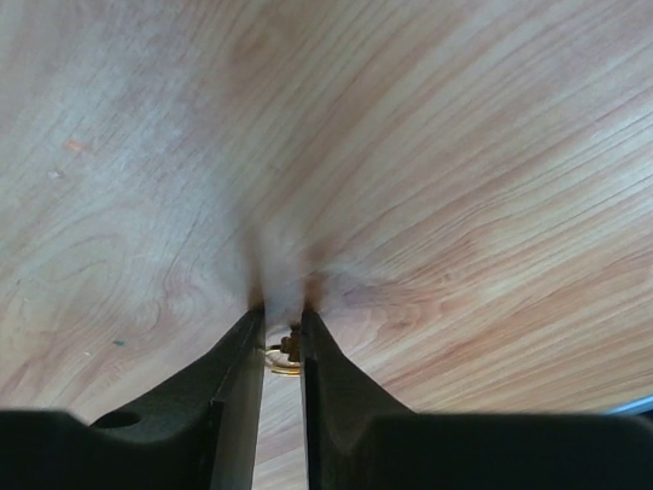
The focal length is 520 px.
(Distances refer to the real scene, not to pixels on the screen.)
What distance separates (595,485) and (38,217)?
0.401 feet

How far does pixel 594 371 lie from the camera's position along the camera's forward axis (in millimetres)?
173

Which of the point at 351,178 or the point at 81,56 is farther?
the point at 351,178

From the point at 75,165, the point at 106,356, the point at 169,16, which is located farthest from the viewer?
the point at 106,356

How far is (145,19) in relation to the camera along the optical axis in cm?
8.7

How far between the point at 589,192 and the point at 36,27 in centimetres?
11.5

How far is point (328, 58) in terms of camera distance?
93mm

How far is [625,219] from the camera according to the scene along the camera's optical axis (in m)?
0.124

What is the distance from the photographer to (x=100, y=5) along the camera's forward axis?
0.085m

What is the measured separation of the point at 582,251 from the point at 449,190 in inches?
1.65

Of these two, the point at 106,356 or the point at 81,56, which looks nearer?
the point at 81,56

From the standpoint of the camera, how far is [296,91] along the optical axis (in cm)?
9.7

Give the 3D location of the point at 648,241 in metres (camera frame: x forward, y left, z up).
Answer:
(0.129, -0.078, 0.001)

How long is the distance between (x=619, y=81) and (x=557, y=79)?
0.038ft

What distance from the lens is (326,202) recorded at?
0.385 feet

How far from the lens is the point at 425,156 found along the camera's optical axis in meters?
0.109

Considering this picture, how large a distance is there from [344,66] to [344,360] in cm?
5.6

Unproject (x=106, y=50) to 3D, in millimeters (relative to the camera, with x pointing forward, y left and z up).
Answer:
(90, 39, 34)

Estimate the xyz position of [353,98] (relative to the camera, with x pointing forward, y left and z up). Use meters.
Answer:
(0.099, -0.005, 0.028)

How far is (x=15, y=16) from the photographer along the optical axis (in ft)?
0.280

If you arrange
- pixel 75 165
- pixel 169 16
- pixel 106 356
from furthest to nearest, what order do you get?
pixel 106 356
pixel 75 165
pixel 169 16

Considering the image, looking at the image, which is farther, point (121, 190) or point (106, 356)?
point (106, 356)

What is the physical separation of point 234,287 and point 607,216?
93 millimetres
